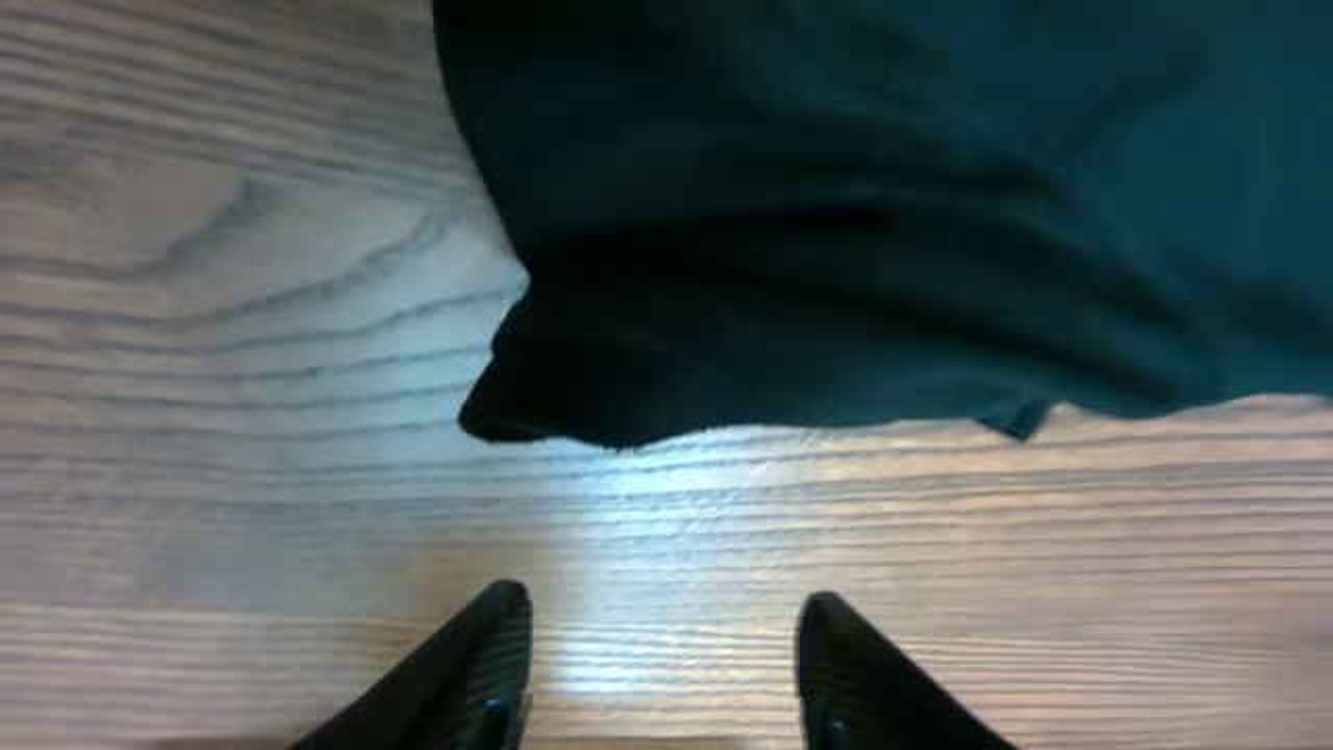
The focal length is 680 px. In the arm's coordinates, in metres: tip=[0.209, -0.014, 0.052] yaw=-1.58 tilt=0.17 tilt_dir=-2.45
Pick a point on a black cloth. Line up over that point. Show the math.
Black cloth: at (877, 209)
Spot straight below the gripper: (633, 367)
Gap right in the image ≈ 0.049 m
Gap up in the image ≈ 0.034 m
Image right, in the arm's axes = (cos(yaw), sin(yaw)) = (cos(-1.58), sin(-1.58)) = (-0.009, -1.000)
Image up, in the arm's axes = (-sin(yaw), cos(yaw)) = (1.000, -0.009)
Move = gap right × image right + gap up × image up = 0.049 × (-0.009, -1.000) + 0.034 × (1.000, -0.009) = (0.034, -0.049) m
New position = tip + move = (0.209, -0.014) + (0.034, -0.049) = (0.243, -0.063) m
Length of the move = √(0.034² + (-0.049)²) = 0.060 m
Lined up to begin with (within 0.02 m)? 0.060 ≥ 0.02, so no
